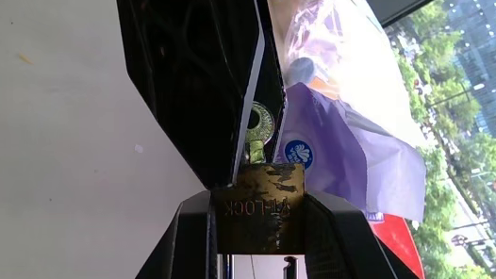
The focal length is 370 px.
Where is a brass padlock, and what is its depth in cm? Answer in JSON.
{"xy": [261, 221], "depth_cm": 9.5}
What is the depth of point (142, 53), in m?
0.085
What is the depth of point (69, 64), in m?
0.224
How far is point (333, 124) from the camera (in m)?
0.252
